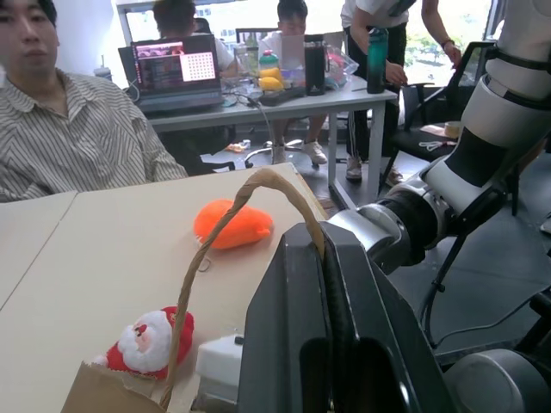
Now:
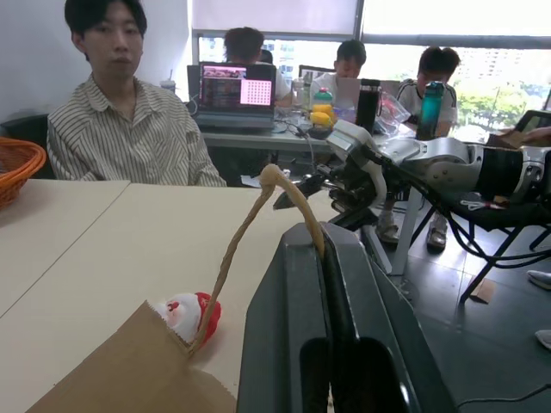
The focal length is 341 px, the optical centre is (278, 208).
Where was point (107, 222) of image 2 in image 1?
[60, 237]
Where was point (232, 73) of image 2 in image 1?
[168, 50]
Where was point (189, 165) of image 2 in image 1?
[143, 156]
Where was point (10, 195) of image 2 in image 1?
out of view
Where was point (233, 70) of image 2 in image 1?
[168, 46]
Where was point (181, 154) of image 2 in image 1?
[130, 144]
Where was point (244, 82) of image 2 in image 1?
[183, 57]
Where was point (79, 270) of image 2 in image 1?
[37, 297]
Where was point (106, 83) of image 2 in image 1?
[27, 83]
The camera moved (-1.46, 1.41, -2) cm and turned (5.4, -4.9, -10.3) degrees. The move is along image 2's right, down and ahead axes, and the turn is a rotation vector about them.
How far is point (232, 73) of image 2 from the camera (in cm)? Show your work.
In image 1: (168, 50)
Lens distortion: small
Corrected for the turn = (168, 50) rotated by (-5.4, 4.9, 10.3) degrees = (228, 77)
Disparity in x = 228 - 232 = -4 px, too small to triangulate
Depth by eye ≈ 135.9 cm
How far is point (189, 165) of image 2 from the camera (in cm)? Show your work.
In image 1: (143, 156)
Lens distortion: small
Corrected for the turn = (143, 156) rotated by (-5.4, 4.9, 10.3) degrees = (185, 170)
Disparity in y = 170 - 165 = 5 px, too small to triangulate
Depth by eye ≈ 105.8 cm
